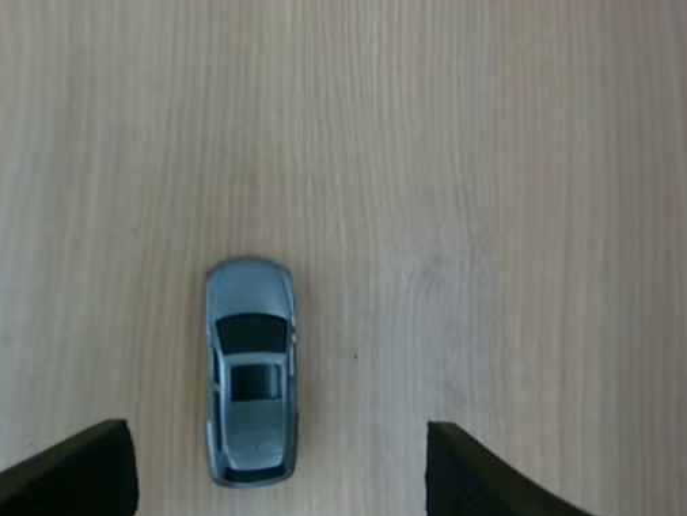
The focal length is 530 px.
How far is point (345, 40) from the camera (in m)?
0.177
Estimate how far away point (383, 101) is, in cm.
17.9
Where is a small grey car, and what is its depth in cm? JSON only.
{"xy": [250, 289], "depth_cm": 15.1}
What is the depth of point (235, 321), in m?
0.148
